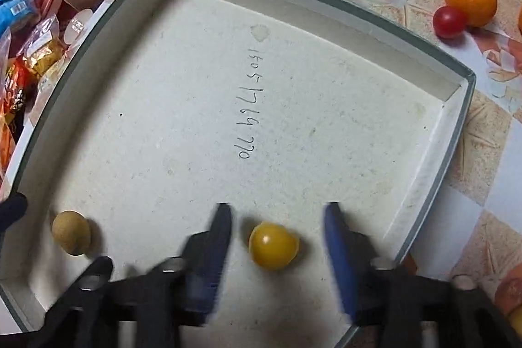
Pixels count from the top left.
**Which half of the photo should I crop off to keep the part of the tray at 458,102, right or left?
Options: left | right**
left

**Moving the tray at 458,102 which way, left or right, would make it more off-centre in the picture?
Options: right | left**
right

